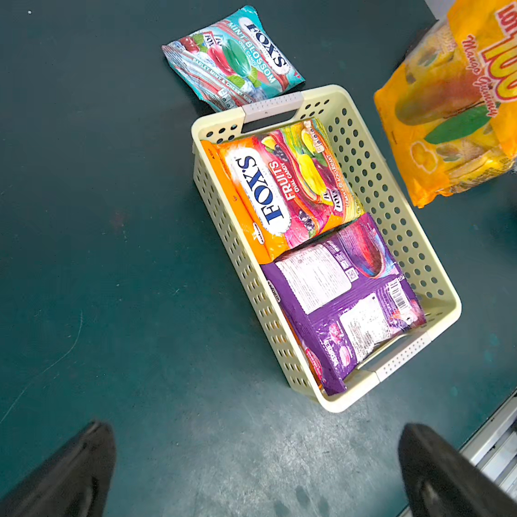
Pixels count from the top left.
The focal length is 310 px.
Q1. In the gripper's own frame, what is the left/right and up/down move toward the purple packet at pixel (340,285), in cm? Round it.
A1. right 8 / down 7

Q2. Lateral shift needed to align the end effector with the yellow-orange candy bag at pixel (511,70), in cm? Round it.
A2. right 20

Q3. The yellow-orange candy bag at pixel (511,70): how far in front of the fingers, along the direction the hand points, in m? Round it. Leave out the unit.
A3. 0.21

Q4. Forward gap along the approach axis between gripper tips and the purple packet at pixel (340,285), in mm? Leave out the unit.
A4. 210

